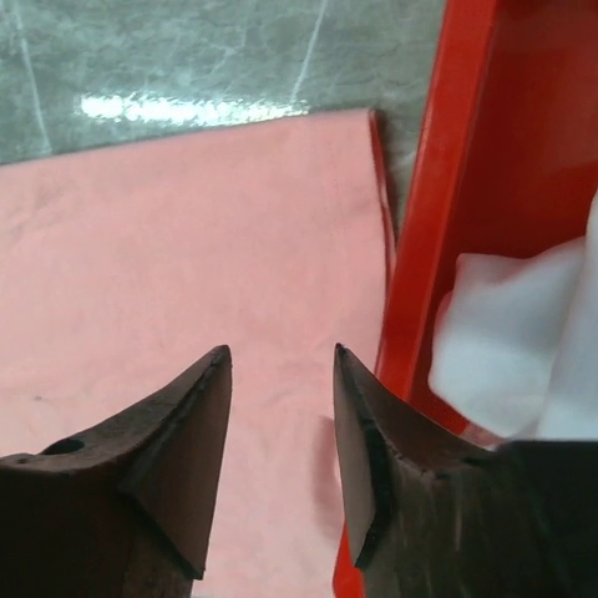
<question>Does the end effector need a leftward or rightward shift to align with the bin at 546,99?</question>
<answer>right</answer>
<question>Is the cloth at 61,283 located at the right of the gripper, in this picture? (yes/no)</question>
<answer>no</answer>
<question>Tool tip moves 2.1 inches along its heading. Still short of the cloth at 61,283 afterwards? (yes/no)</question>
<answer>yes</answer>
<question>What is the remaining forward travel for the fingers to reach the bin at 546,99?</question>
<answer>approx. 0.111 metres</answer>
